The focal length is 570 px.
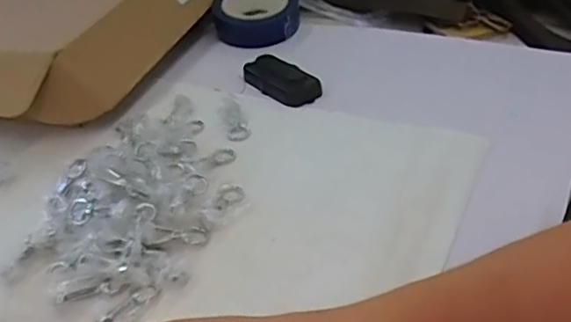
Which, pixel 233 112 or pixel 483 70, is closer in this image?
pixel 233 112

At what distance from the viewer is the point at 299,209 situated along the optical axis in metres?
0.51

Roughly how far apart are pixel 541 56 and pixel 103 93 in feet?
1.70

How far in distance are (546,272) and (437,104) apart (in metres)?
0.49

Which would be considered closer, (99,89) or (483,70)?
(99,89)

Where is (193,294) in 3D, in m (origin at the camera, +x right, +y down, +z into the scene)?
(-0.072, 0.104, 0.445)

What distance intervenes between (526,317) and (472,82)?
0.48 metres

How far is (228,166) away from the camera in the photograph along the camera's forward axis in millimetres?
559

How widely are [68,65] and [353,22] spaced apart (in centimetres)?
38.1

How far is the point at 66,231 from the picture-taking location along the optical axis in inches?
19.00

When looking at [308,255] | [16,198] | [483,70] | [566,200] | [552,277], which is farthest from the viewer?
[566,200]

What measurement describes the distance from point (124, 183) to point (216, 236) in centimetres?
9.7

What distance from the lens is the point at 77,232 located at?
48.2cm

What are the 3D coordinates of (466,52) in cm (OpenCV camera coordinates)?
(23.3, -13.9, 72.8)

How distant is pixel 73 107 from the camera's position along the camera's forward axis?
0.61m

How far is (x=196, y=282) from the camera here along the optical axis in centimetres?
45.1

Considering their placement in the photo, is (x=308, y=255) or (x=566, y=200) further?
(x=566, y=200)

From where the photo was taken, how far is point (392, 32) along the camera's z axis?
750mm

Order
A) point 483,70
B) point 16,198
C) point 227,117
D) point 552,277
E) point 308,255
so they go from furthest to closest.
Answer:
1. point 483,70
2. point 227,117
3. point 16,198
4. point 308,255
5. point 552,277

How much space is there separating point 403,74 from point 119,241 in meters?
0.48

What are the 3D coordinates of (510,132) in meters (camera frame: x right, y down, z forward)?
(0.320, -0.041, 0.807)

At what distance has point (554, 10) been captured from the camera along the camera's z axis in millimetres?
738

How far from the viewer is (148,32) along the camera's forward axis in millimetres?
720
